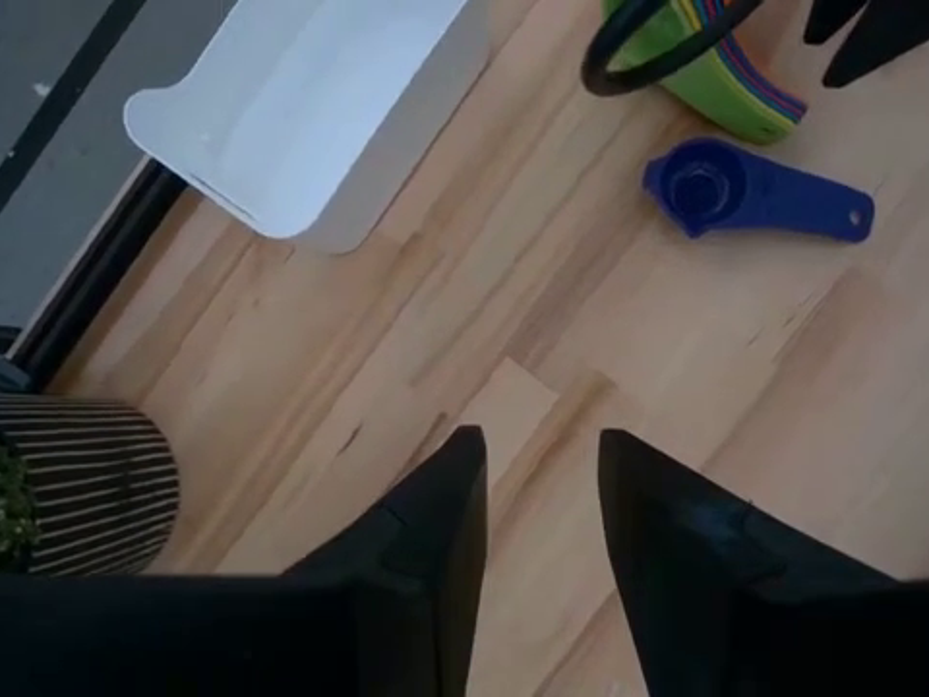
Quick one: lateral offset from the jaws to the white basket near (300, 119), in meters? left by 0.14 m
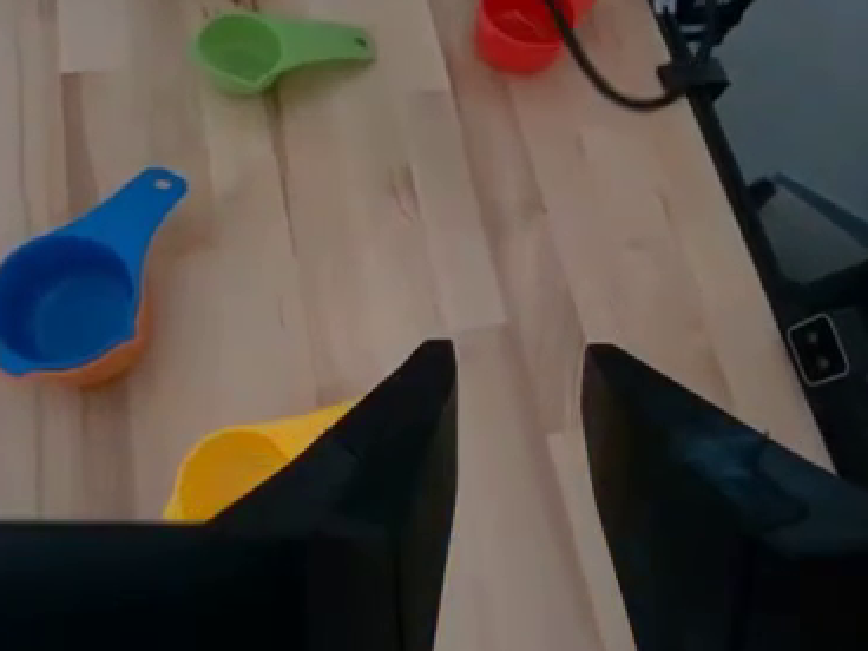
Quick one: lateral offset from the jaws to the yellow cup near (241, 454), in meters? left by 0.14 m
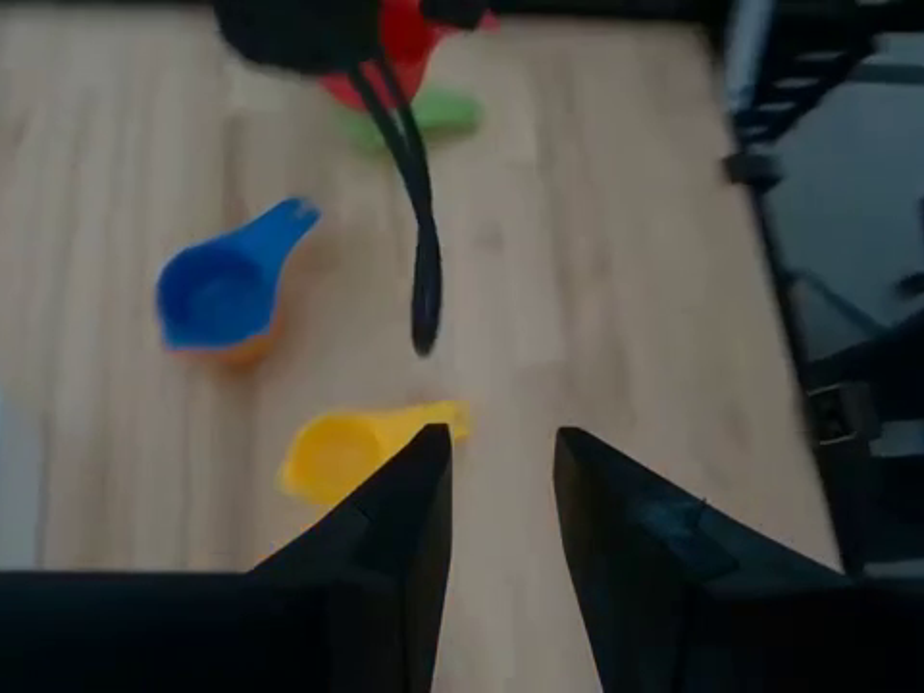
Quick one: lateral offset from the jaws to the yellow cup near (349, 441), in meters? left by 0.09 m
